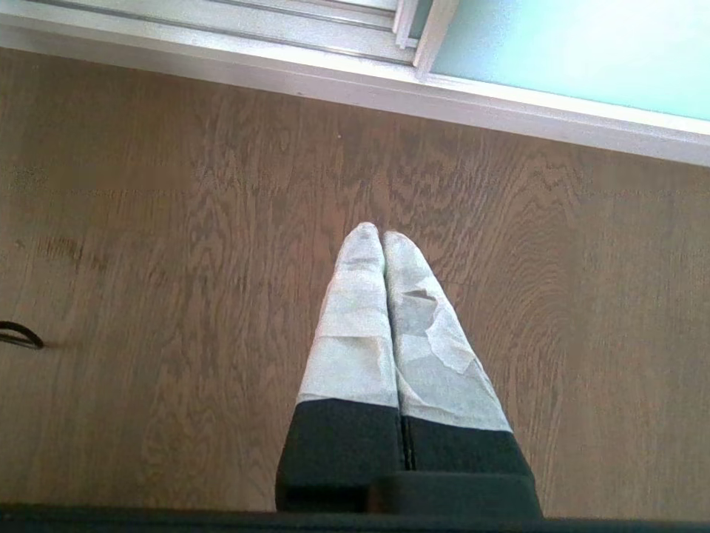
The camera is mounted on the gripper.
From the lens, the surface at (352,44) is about 54.3 cm away.
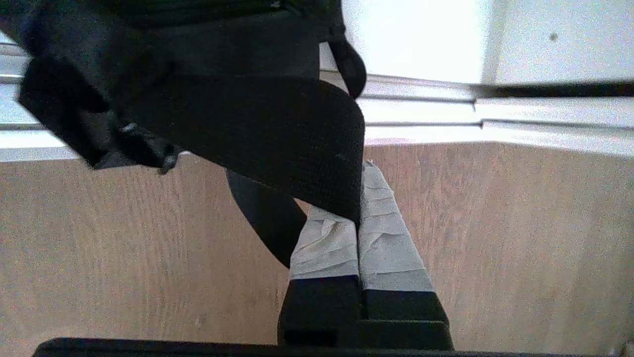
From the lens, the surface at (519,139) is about 54.2 cm away.
